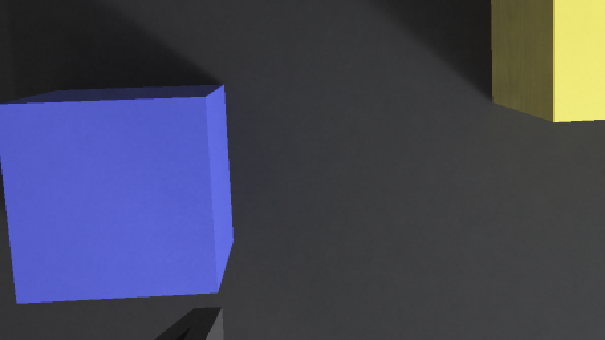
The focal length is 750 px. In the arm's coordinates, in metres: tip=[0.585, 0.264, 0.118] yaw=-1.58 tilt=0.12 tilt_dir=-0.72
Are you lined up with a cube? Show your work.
Cube: at (117, 191)
Spot straight below the gripper: (390, 188)
Error right in the image ≈ -0.069 m
Error up in the image ≈ 0.010 m
Image right, in the arm's axes = (cos(yaw), sin(yaw)) = (cos(-1.58), sin(-1.58)) = (-0.009, -1.000)
Image up, in the arm's axes = (-sin(yaw), cos(yaw)) = (1.000, -0.009)
Move = error right * image right + error up * image up = -0.069 * (-0.009, -1.000) + 0.010 * (1.000, -0.009) = (0.011, 0.069) m
New position = tip + move = (0.585, 0.264) + (0.011, 0.069) = (0.596, 0.333) m
Distance to move = sqrt(0.011^2 + 0.069^2) = 0.070 m
Lined up (within 0.02 m)? 0.070 >= 0.02, so no
